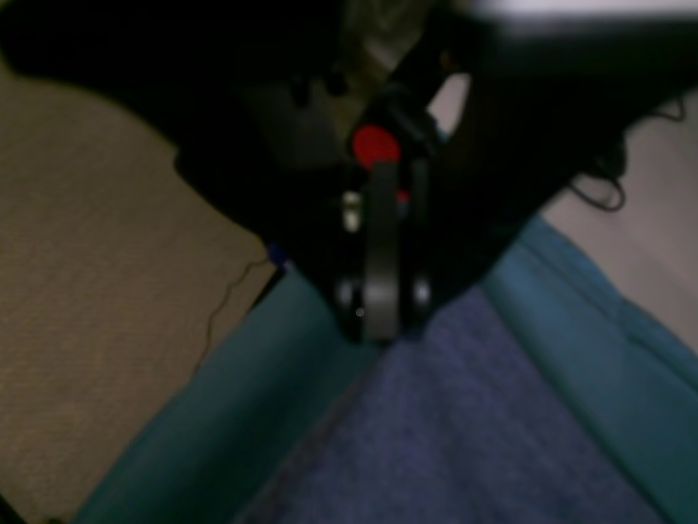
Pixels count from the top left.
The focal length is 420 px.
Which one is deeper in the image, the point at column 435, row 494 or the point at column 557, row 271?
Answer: the point at column 557, row 271
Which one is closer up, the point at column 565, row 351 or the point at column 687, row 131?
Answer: the point at column 565, row 351
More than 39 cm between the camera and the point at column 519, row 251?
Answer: no
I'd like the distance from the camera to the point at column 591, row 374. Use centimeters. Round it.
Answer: approximately 23 cm
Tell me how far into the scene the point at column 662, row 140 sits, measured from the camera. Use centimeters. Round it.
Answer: approximately 47 cm
